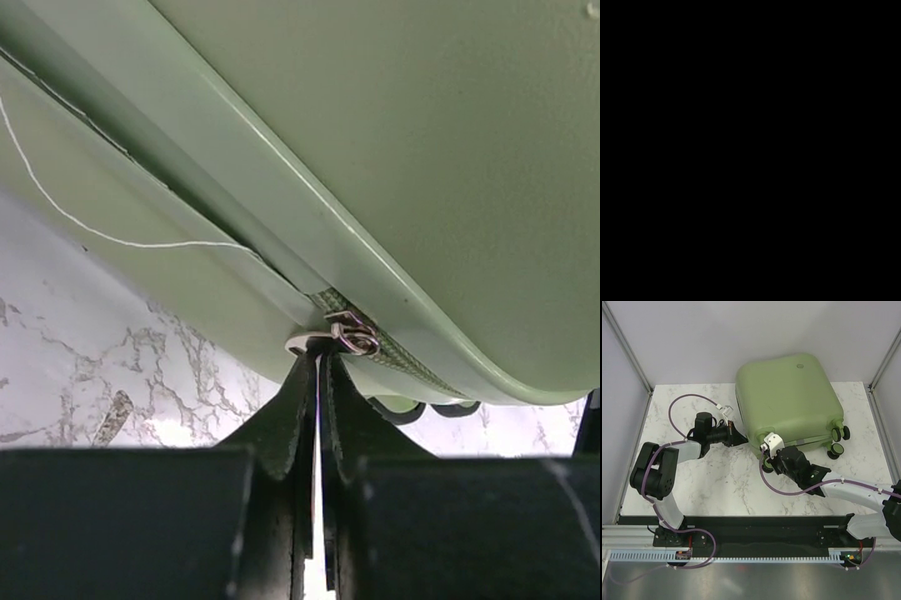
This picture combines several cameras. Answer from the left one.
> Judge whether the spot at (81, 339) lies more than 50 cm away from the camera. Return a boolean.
false
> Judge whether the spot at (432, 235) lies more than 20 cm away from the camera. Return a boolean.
false
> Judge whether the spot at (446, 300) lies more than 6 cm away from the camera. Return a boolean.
true
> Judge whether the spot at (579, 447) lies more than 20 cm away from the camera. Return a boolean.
true
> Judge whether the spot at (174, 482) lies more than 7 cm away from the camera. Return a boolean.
false
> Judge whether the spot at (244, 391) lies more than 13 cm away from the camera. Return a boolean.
true
